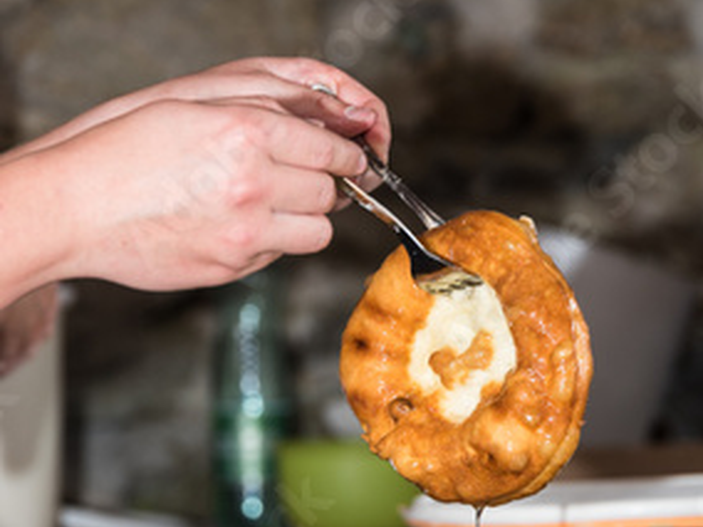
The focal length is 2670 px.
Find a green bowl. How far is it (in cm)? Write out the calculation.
Position in the image: (340, 488)
Endpoints: (278, 468), (409, 503)
Apparent span = sqrt((409 - 278)**2 + (503 - 468)**2) = 136 px
True span ~ 9.9 cm
Distance = focal length * true span / apparent span = 2670 * 9.9 / 136 = 194.4 cm
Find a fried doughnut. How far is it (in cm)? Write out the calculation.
Position in the image: (471, 367)
Endpoints: (466, 503), (478, 214)
Apparent span = sqrt((478 - 466)**2 + (503 - 214)**2) = 289 px
True span ~ 12.9 cm
Distance = focal length * true span / apparent span = 2670 * 12.9 / 289 = 119.2 cm
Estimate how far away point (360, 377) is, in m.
1.191
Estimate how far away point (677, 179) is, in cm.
249.9
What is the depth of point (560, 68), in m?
2.451
